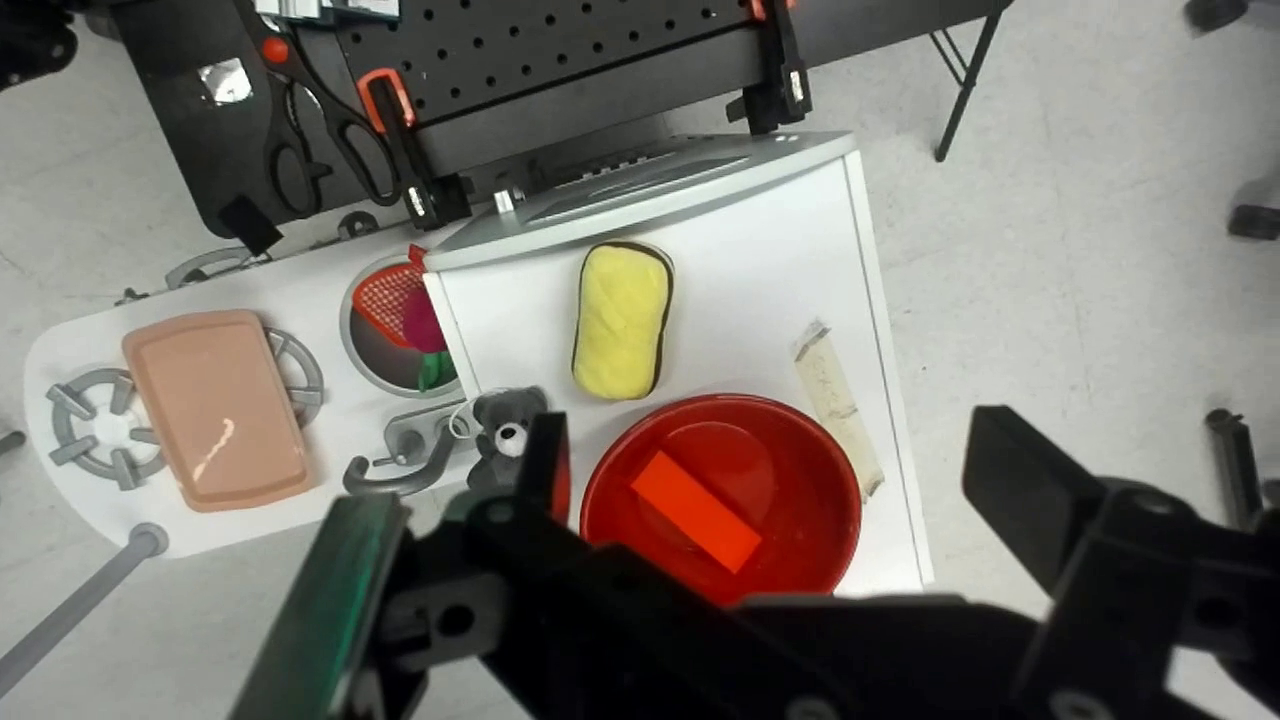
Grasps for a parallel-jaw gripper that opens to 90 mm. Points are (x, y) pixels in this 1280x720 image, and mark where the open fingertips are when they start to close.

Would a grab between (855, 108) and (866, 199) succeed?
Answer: No

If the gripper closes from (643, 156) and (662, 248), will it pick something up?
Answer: Yes

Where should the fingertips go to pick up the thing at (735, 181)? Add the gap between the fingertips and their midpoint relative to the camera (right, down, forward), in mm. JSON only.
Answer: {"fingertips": [[630, 178], [645, 235]], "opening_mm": 31, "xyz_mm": [0, -82, 393]}

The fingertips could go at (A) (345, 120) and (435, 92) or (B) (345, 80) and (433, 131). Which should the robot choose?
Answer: A

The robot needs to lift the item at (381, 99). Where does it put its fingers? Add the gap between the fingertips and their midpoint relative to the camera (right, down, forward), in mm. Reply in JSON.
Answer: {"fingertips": [[389, 156], [437, 142]], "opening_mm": 35, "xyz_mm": [-154, -144, 502]}

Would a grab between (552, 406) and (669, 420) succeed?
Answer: No

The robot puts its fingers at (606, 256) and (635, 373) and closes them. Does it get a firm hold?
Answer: No

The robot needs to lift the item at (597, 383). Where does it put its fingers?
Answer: [[559, 310], [681, 321]]

